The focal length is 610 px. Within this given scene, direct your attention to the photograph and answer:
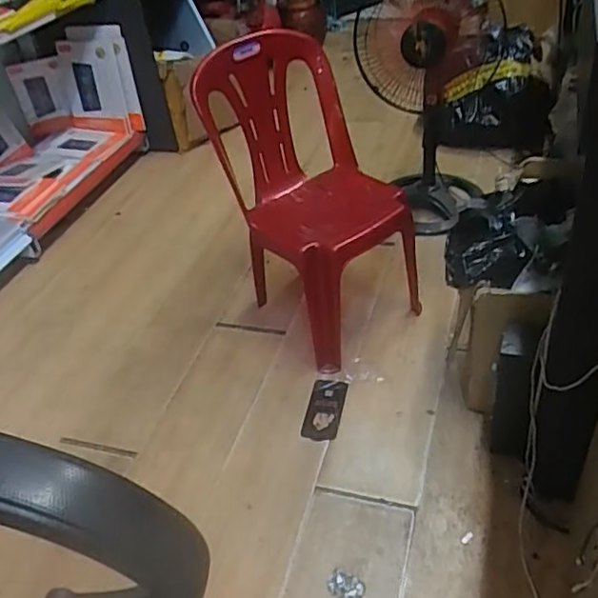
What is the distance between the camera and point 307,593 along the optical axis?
0.972 metres

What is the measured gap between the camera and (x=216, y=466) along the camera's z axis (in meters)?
1.200

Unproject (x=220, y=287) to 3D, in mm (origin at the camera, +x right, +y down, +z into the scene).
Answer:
(-206, -31, 1594)

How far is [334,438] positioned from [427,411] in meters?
0.193

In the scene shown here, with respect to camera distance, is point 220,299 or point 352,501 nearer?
point 352,501

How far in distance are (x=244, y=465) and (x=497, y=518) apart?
1.549 ft

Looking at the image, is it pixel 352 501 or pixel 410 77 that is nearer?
pixel 352 501

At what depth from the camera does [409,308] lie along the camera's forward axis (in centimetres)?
141.9

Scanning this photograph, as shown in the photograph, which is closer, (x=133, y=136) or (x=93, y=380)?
(x=93, y=380)

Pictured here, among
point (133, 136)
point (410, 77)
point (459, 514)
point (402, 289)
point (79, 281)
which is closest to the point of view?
point (459, 514)

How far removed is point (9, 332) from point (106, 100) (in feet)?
3.812

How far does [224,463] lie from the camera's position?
1202 millimetres

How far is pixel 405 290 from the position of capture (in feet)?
4.810

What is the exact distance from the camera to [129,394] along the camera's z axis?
1.358 metres

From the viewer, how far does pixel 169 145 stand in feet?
7.649

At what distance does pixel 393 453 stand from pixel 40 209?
4.267 ft

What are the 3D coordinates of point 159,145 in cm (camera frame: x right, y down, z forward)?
(-54.5, -60.1, 237.4)

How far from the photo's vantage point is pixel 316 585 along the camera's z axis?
979 mm

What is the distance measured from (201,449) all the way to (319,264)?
17.61 inches

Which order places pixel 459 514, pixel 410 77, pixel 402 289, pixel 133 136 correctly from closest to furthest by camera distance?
pixel 459 514
pixel 410 77
pixel 402 289
pixel 133 136

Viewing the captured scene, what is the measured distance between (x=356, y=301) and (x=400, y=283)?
11.6 centimetres

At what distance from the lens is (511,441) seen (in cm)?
106.4

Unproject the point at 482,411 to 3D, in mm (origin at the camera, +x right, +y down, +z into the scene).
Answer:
(352, 217, 1166)
